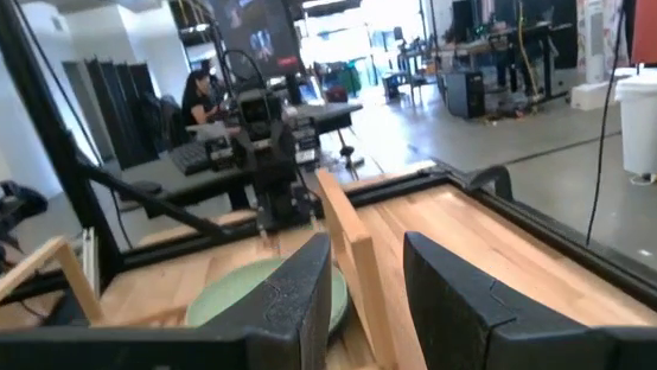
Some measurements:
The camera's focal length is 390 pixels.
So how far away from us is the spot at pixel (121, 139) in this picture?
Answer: 469.6 cm.
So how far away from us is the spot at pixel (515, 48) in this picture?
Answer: 471.4 cm.
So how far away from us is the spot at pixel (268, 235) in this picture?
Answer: 80.2 cm.
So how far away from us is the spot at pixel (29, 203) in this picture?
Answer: 96.3 cm.
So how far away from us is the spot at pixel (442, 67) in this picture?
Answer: 527.6 cm.
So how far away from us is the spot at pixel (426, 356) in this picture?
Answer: 8.8 cm.
